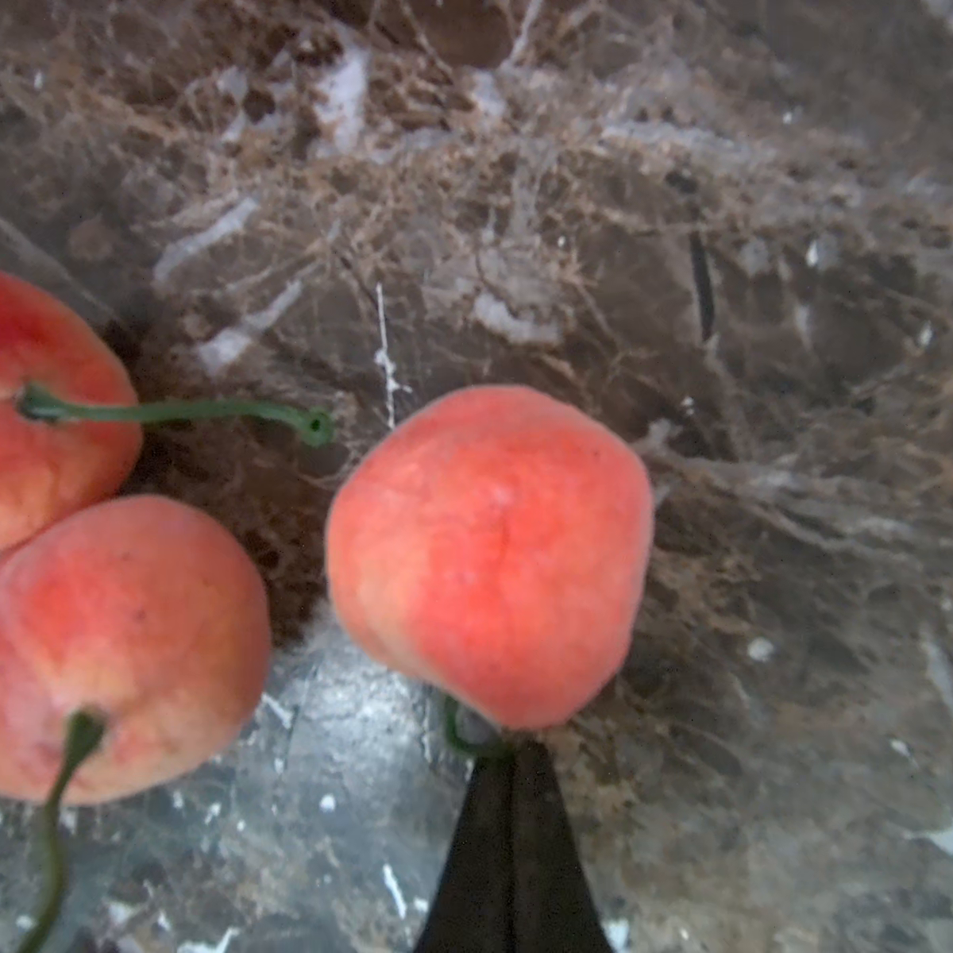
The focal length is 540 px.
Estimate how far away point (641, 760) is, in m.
0.10
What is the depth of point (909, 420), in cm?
8.9
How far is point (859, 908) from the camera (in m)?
0.10
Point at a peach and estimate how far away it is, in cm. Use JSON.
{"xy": [113, 620], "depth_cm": 6.8}
